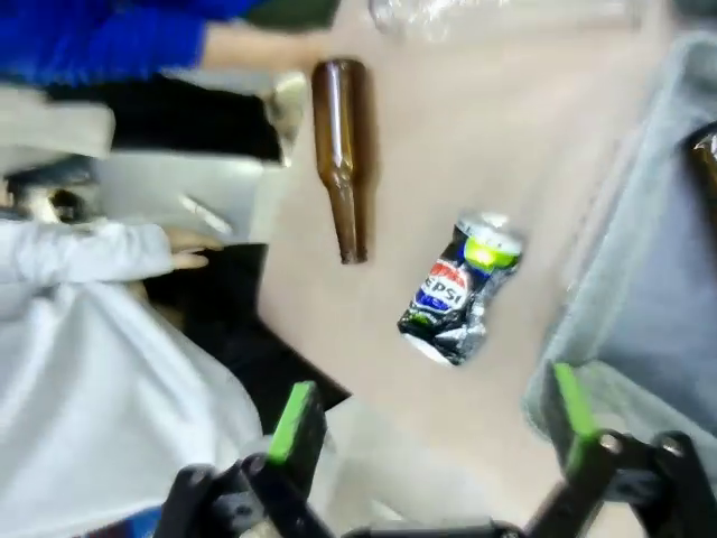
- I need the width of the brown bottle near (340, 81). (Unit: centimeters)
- 4.6 cm
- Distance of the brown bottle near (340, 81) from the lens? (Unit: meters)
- 0.337 m
